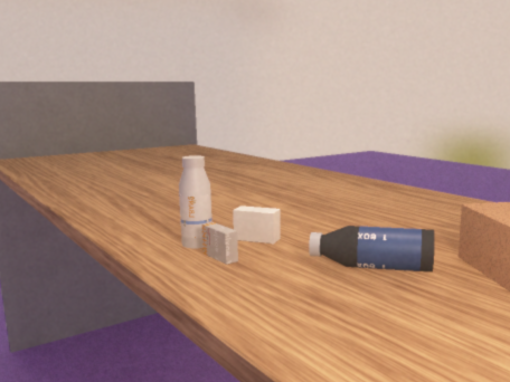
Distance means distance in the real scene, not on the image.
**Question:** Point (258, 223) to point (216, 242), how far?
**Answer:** 9.2 centimeters

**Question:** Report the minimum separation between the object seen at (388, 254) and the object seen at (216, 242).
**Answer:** 9.3 centimeters

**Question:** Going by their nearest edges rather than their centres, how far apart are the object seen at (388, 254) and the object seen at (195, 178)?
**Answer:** 15.7 centimeters

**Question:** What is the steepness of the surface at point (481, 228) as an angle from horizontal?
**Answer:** 90 deg

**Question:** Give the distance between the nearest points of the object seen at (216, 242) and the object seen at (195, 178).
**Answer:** 2.5 centimeters

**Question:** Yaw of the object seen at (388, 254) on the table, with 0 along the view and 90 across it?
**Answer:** 74 deg

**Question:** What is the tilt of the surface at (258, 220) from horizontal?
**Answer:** 90 deg

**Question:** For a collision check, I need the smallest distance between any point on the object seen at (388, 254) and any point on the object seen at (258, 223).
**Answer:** 8.8 centimeters

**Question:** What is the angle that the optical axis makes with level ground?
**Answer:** 11 deg

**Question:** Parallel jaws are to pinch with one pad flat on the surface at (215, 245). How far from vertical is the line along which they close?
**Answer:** 90 deg

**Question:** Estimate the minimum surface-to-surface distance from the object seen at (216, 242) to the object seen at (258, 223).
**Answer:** 5.6 centimeters

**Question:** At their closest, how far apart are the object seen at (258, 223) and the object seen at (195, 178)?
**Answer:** 3.1 centimeters

